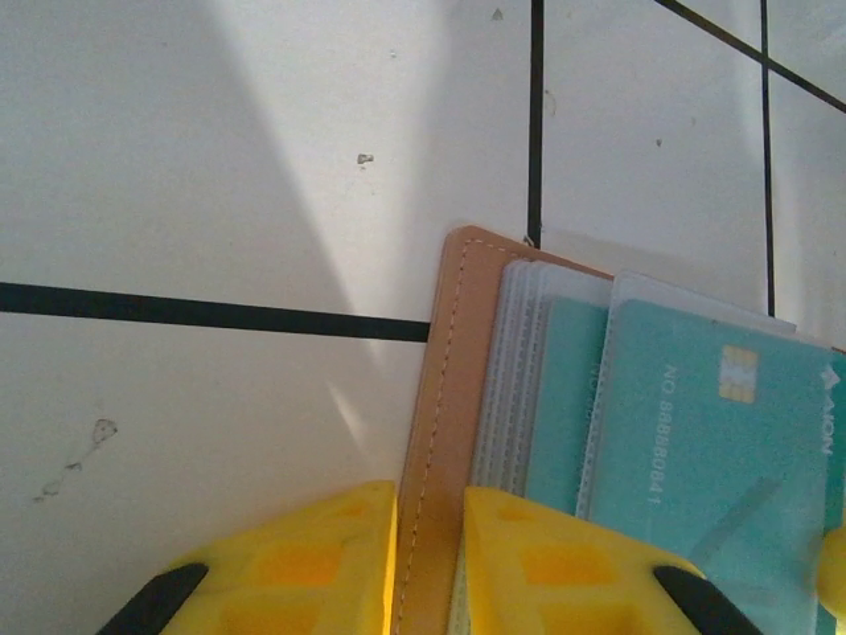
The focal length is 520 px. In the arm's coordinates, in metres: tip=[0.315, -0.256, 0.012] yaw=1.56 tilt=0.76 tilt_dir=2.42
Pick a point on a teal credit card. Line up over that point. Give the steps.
Teal credit card: pixel (574, 343)
Going straight down, the gripper lands at: (419, 507)
Offset right in the image ~ 0.030 m
Offset up in the image ~ 0.030 m
Image right, in the arm's axes = (cos(yaw), sin(yaw)) = (cos(1.56), sin(1.56)) = (0.011, 1.000)
Image up, in the arm's axes = (-sin(yaw), cos(yaw)) = (-1.000, 0.011)
Move = offset right * image right + offset up * image up = 0.030 * (0.011, 1.000) + 0.030 * (-1.000, 0.011) = (-0.030, 0.030) m
New position = tip + move = (0.315, -0.256) + (-0.030, 0.030) = (0.285, -0.226) m
Distance to move = sqrt((-0.030)**2 + 0.030**2) = 0.042 m
Lined up before the move (within 0.02 m)? 0.042 >= 0.02, so no
